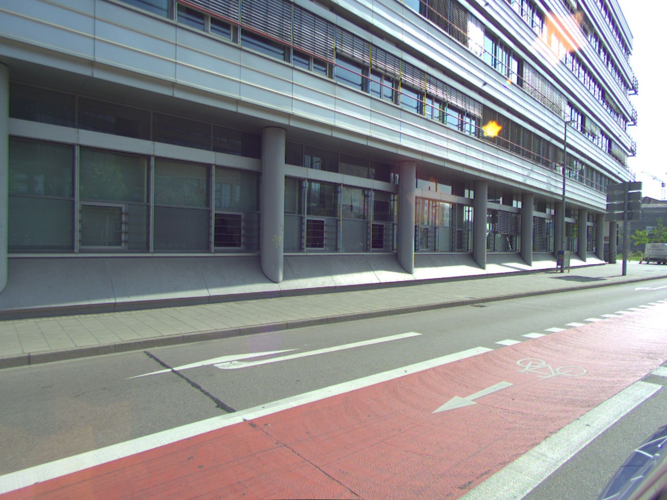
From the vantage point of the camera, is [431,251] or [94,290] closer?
[94,290]

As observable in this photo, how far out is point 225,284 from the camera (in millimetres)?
9807

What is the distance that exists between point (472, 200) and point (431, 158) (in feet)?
17.8

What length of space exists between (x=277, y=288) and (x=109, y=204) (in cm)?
431

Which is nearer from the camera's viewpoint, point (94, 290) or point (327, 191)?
point (94, 290)

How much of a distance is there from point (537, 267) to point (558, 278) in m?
4.29

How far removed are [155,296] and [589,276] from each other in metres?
21.5

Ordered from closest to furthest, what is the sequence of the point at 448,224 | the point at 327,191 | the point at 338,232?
1. the point at 338,232
2. the point at 327,191
3. the point at 448,224

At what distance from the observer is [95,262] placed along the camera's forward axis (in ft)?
27.4

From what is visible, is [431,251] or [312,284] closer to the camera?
[312,284]

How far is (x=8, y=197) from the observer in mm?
7629

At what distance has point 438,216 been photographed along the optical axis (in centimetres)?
1812

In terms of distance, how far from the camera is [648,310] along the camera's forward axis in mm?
10996

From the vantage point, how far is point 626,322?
8.97m

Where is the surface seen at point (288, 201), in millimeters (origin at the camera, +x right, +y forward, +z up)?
(-1352, 12351, 1418)

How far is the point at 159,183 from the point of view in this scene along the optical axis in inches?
384

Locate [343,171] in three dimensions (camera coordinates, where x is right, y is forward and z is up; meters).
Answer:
(0.32, 13.56, 2.50)

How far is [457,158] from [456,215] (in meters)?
3.69

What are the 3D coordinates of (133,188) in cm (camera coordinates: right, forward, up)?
(-458, 927, 134)

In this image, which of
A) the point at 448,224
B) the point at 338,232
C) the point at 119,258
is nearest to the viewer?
the point at 119,258

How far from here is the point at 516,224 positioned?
2367 cm

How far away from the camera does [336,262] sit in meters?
12.8

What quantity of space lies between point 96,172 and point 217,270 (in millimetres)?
3361
